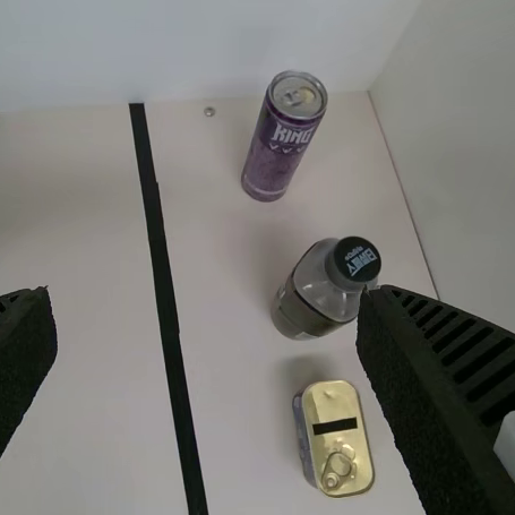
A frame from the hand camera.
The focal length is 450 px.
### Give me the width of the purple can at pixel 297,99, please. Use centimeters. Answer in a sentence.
Side to side, the width of the purple can at pixel 297,99 is about 5.1 cm.

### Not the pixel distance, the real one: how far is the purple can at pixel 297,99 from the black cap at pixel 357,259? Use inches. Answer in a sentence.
The segment joining the purple can at pixel 297,99 and the black cap at pixel 357,259 has a length of 6.3 in.

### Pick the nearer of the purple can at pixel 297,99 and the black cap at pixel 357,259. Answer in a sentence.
Of the purple can at pixel 297,99 and the black cap at pixel 357,259, the camera is closer to the black cap.

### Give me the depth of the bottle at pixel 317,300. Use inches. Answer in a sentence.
Along the camera's viewing axis, the bottle at pixel 317,300 is 14.2 in out.

